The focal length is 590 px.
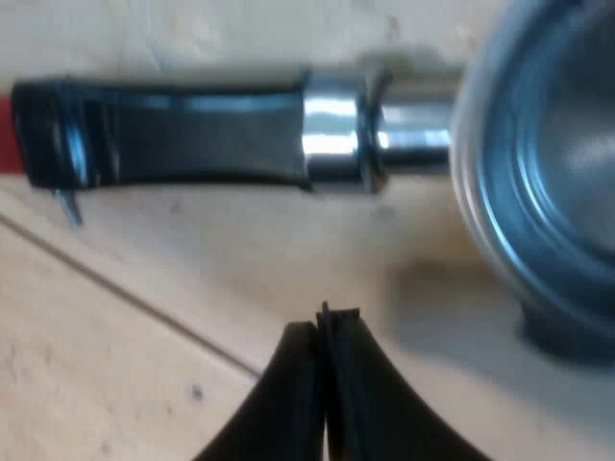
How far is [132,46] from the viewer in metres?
0.136

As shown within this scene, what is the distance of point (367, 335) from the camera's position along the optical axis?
107mm

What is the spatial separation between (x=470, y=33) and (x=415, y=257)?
0.150ft

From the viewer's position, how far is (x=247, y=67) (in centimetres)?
12.5

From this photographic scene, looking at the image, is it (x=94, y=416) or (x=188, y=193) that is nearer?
(x=188, y=193)

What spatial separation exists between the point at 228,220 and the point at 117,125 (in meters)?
0.034

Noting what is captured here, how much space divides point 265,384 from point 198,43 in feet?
0.251

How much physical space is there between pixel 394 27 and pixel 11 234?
135 millimetres

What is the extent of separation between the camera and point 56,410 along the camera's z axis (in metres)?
0.203

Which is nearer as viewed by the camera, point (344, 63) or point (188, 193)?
point (344, 63)

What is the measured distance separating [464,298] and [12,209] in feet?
0.440

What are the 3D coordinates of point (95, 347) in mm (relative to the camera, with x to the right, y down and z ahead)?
(-68, 33, 182)

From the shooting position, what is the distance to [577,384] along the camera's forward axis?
0.393ft

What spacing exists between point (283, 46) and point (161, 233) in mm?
61

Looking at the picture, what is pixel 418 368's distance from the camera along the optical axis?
5.30 inches

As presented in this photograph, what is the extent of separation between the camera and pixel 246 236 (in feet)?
0.467

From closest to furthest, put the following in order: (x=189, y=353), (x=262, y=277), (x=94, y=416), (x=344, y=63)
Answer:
(x=344, y=63) → (x=262, y=277) → (x=189, y=353) → (x=94, y=416)

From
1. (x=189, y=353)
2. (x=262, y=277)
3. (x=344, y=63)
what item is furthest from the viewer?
(x=189, y=353)

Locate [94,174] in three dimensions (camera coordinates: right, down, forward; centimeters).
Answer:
(-4.8, -1.5, 12.9)

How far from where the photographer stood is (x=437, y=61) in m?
0.107

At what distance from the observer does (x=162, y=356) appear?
0.171 metres

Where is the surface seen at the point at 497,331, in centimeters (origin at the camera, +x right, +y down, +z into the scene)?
(3.8, 1.9, 12.3)
